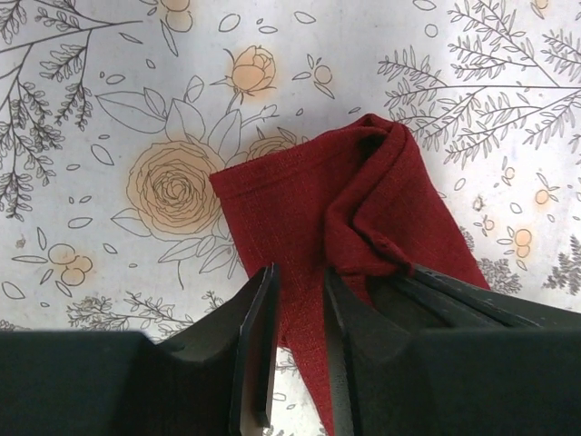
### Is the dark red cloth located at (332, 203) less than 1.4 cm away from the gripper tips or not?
No

